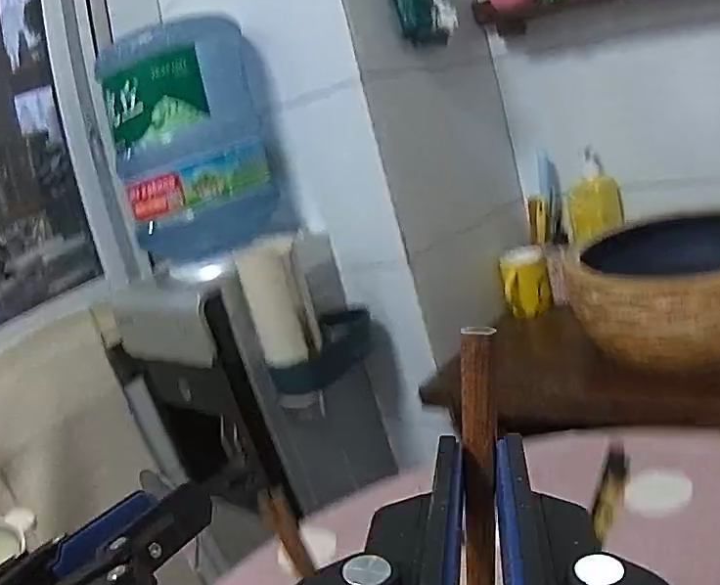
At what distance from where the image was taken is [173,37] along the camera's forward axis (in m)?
0.834

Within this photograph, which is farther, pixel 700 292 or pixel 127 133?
pixel 127 133

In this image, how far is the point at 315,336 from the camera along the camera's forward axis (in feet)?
2.883

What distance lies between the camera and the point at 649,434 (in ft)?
2.029

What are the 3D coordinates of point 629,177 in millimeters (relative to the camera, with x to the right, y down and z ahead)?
(500, -221, 1038)

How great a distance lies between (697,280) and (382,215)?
488 millimetres

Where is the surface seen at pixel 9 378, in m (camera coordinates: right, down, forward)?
(-0.629, 0.143, 0.927)

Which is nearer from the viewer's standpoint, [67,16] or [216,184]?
[216,184]

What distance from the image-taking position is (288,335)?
85.9cm

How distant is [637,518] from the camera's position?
500 mm

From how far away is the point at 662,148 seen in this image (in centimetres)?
97.4

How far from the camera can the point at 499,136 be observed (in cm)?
114.4

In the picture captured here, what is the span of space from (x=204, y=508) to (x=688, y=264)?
0.901 m

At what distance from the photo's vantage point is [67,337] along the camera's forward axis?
1020 millimetres

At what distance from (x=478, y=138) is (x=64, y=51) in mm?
839

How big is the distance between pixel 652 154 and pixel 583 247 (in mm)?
286

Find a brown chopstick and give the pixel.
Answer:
[477, 551]

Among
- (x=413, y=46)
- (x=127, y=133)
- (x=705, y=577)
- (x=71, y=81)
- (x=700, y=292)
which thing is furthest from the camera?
(x=71, y=81)
